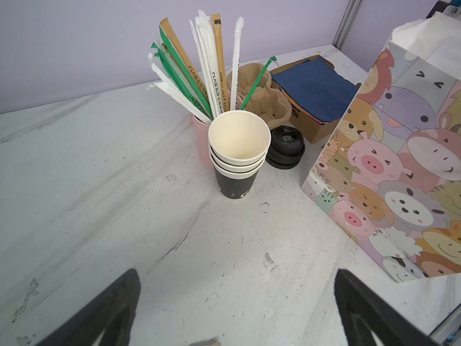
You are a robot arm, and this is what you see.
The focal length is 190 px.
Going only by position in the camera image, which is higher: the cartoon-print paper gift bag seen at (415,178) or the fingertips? The cartoon-print paper gift bag seen at (415,178).
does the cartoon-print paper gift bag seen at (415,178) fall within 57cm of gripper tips Yes.
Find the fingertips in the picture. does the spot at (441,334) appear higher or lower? Lower.
